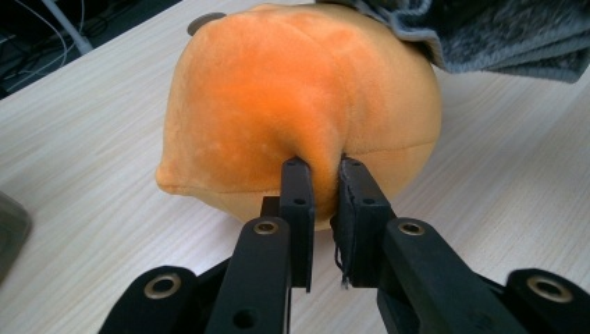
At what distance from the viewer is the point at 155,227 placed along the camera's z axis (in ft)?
0.659

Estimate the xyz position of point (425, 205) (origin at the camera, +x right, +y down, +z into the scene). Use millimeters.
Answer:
(79, 24, 182)

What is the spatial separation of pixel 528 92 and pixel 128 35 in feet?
1.346

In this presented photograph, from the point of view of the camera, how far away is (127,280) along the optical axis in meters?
0.183

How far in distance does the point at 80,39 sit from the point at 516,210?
2.019 meters

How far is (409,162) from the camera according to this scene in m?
0.119

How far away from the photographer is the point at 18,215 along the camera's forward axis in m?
0.211

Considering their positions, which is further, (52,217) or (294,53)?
(52,217)

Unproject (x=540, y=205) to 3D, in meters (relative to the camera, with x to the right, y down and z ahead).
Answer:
(0.141, 0.022, 0.170)

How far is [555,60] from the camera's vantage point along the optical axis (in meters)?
0.130

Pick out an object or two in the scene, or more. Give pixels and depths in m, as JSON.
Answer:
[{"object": "orange plush ball", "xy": [278, 89], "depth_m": 0.095}]

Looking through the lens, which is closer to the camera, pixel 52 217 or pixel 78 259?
pixel 78 259

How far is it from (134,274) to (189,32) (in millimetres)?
268

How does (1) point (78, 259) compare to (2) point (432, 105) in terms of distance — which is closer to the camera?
(2) point (432, 105)

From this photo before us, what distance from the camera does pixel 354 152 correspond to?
0.104 metres

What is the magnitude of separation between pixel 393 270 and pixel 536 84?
0.234m

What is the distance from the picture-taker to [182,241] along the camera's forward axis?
0.631ft

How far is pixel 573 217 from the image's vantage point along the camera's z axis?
0.538 ft
